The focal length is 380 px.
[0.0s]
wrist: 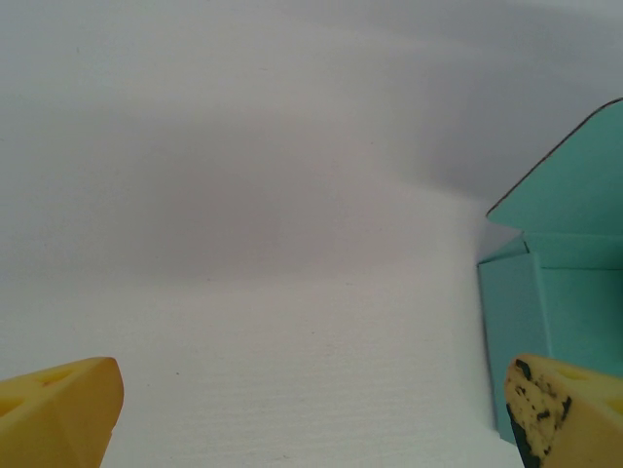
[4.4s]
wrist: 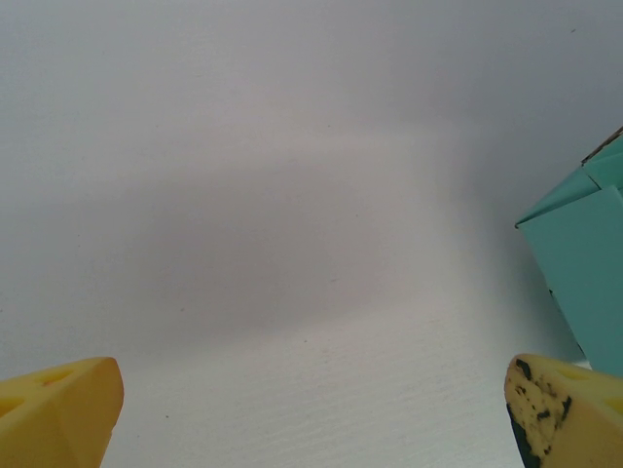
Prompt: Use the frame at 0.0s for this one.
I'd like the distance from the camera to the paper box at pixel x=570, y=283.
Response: 0.254 m

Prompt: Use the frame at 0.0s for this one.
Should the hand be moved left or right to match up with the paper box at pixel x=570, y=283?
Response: right

